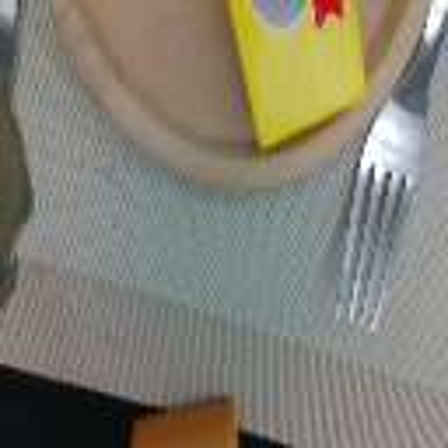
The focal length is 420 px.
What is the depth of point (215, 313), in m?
0.188
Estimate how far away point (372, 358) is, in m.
0.194
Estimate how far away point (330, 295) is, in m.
0.181
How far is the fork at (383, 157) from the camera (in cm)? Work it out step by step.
Physical size ≈ 2.2 cm
Opposite edges: (361, 151), (419, 167)
Size in pixels = √((419 − 361)² + (167 − 151)²) = 60 px
Depth = focal length × physical size / size in pixels = 420 × 2.2 / 60 = 15.4 cm
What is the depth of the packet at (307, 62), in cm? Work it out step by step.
Physical size ≈ 3.3 cm
Opposite edges: (246, 75), (359, 52)
Size in pixels = √((359 − 246)² + (75 − 52)²) = 115 px
Depth = focal length × physical size / size in pixels = 420 × 3.3 / 115 = 12.1 cm
